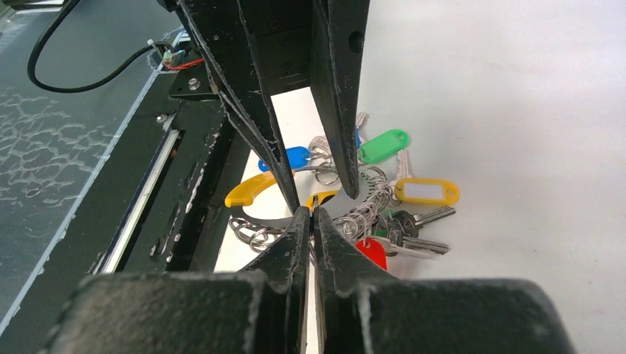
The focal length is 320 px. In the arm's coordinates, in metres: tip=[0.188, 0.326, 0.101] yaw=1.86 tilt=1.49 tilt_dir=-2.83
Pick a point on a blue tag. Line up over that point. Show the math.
Blue tag: at (298, 153)
Going straight down, the gripper lands at: (341, 274)
Offset right in the picture ~ -0.030 m
Offset up in the picture ~ 0.106 m
Picture right, in the arm's axes = (cos(yaw), sin(yaw)) = (cos(1.86), sin(1.86)) = (-0.285, 0.958)
Picture up, in the arm's axes = (-sin(yaw), cos(yaw)) = (-0.958, -0.285)
Move = offset right * picture right + offset up * picture up = -0.030 * (-0.285, 0.958) + 0.106 * (-0.958, -0.285) = (-0.093, -0.059) m
New position = tip + move = (0.188, 0.326) + (-0.093, -0.059) = (0.095, 0.267) m
Length of the move = sqrt((-0.093)**2 + (-0.059)**2) = 0.110 m
Lined up before moving (within 0.02 m)? 0.110 >= 0.02, so no
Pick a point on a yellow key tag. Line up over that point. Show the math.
Yellow key tag: at (420, 191)
Going straight down, the gripper lands at: (341, 274)
Offset right in the picture ~ 0.066 m
Offset up in the picture ~ 0.062 m
Picture right, in the arm's axes = (cos(yaw), sin(yaw)) = (cos(1.86), sin(1.86)) = (-0.285, 0.958)
Picture up, in the arm's axes = (-sin(yaw), cos(yaw)) = (-0.958, -0.285)
Move = offset right * picture right + offset up * picture up = 0.066 * (-0.285, 0.958) + 0.062 * (-0.958, -0.285) = (-0.078, 0.046) m
New position = tip + move = (0.188, 0.326) + (-0.078, 0.046) = (0.110, 0.372) m
Length of the move = sqrt((-0.078)**2 + 0.046**2) = 0.091 m
Lined up before moving (within 0.02 m)? 0.091 >= 0.02, so no
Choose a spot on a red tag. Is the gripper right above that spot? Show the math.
Red tag: at (372, 243)
Going straight down, the gripper lands at: (341, 274)
Offset right in the picture ~ 0.025 m
Offset up in the picture ~ 0.014 m
Picture right, in the arm's axes = (cos(yaw), sin(yaw)) = (cos(1.86), sin(1.86)) = (-0.285, 0.958)
Picture up, in the arm's axes = (-sin(yaw), cos(yaw)) = (-0.958, -0.285)
Move = offset right * picture right + offset up * picture up = 0.025 * (-0.285, 0.958) + 0.014 * (-0.958, -0.285) = (-0.021, 0.020) m
New position = tip + move = (0.188, 0.326) + (-0.021, 0.020) = (0.167, 0.346) m
Length of the move = sqrt((-0.021)**2 + 0.020**2) = 0.029 m
Lined up (within 0.02 m)? 0.029 >= 0.02, so no
